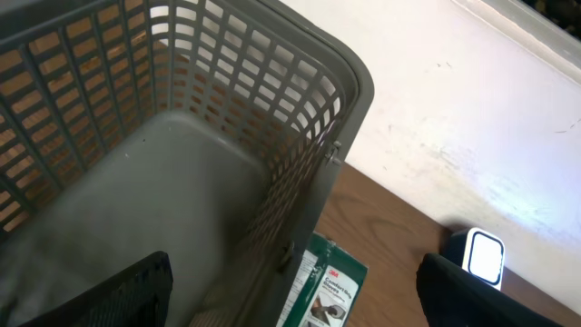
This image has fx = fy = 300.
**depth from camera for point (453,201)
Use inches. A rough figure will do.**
approx. 24 in

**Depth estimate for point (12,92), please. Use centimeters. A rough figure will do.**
approx. 26 cm

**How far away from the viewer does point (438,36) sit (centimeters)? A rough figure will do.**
approx. 41 cm

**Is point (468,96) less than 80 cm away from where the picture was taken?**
yes

